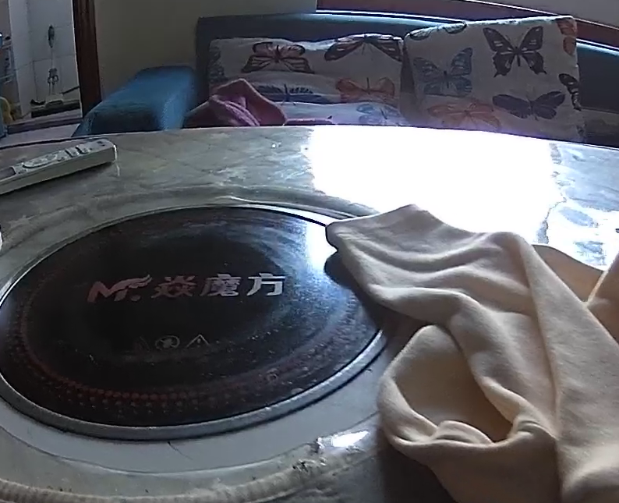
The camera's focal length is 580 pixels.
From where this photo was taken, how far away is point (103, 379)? 247 mm.
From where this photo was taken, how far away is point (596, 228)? 406 mm.
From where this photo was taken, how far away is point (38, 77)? 3870 mm.
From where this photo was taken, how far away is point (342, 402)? 235 mm.
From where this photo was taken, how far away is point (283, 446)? 211 mm.
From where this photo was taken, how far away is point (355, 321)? 292 mm.
